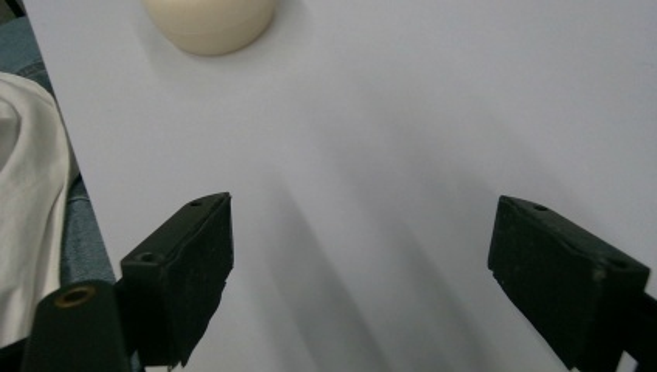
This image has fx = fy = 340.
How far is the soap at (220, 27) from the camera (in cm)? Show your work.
Actual span: about 5.0 cm
Edge pixels: (158, 27), (265, 27)
Span in pixels = 265 - 158 = 107 px
Distance = focal length * actual span / span in pixels = 340 * 5.0 / 107 = 15.9 cm
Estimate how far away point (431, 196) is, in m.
0.14
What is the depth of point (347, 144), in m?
0.15
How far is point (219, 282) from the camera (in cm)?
8.5
